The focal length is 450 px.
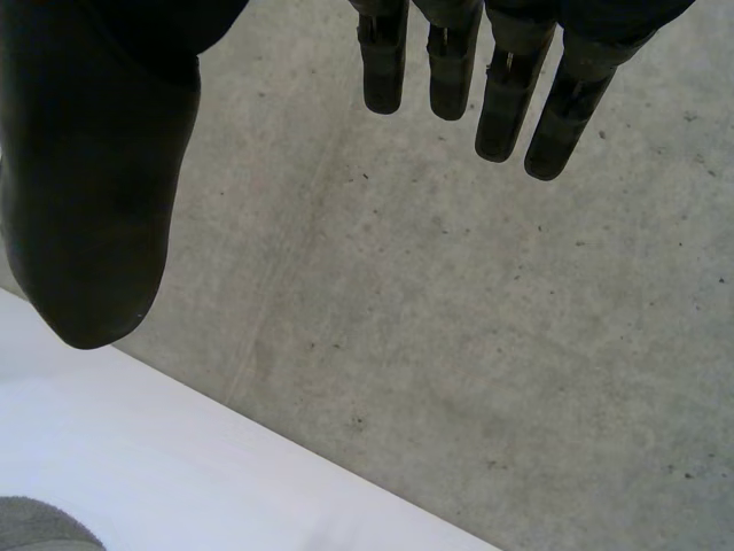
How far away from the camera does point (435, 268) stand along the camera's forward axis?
66.5 centimetres

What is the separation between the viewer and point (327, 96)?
2.289ft

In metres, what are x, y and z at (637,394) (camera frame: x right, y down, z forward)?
(0.373, 0.167, 0.609)

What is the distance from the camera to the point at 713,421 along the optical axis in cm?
59.0

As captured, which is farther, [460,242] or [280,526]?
[460,242]

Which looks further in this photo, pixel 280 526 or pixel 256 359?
pixel 256 359

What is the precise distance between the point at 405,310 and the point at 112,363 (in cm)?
47.5

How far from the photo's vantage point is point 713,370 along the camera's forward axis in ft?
1.936

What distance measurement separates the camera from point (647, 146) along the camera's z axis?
0.607 meters

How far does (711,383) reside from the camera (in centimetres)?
59.1

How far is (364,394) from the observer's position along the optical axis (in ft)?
2.254

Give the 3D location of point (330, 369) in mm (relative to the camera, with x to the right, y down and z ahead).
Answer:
(-49, 150, 698)

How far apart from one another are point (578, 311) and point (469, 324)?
5.89 inches

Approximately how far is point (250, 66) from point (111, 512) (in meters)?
0.637

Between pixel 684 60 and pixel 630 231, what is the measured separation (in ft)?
0.778

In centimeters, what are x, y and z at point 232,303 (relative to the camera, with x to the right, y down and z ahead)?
(-21.1, 5.2, 73.2)

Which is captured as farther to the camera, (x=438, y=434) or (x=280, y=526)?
(x=438, y=434)

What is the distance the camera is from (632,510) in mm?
609

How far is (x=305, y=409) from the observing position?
706 mm

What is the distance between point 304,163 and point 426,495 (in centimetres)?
53.5

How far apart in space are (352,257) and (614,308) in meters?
0.374
